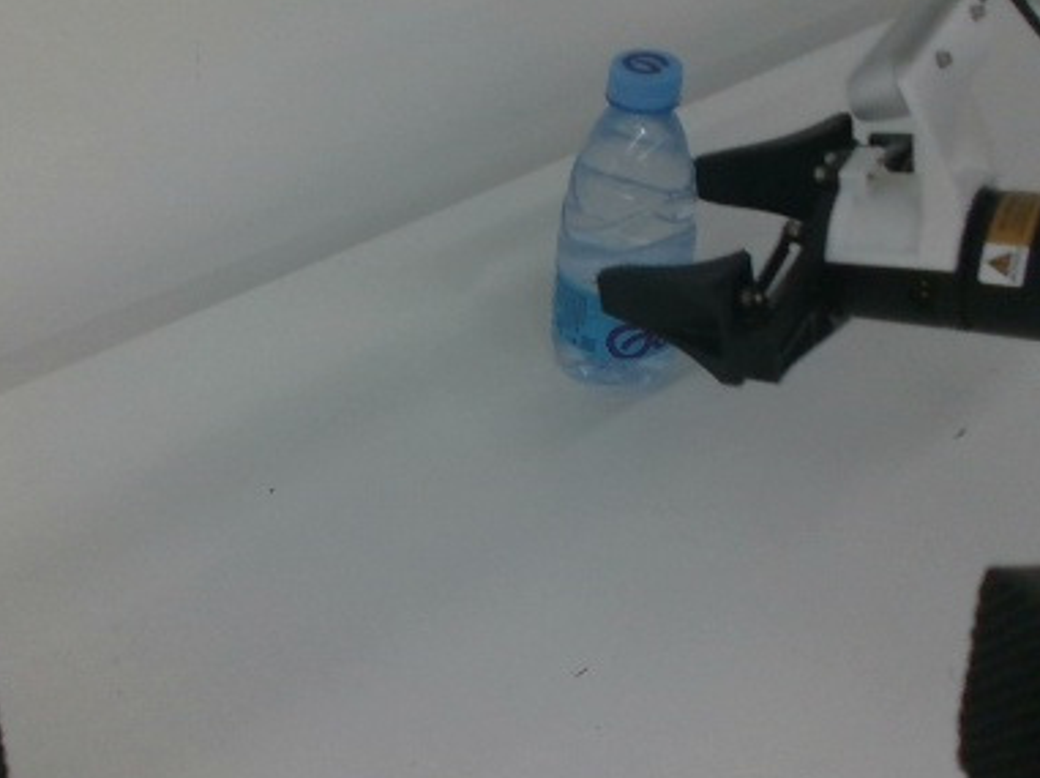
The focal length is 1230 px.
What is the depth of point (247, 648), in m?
0.514
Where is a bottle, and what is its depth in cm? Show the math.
Location: (631, 181)
Edges: (562, 208), (694, 227)
Apparent size = √((694 − 562)² + (227 − 208)²) = 133 px
Actual size ≈ 6.2 cm
Distance = focal length × actual size ÷ apparent size = 1230 × 6.2 ÷ 133 = 57.3 cm
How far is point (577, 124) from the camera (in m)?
0.830
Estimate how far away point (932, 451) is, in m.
0.584
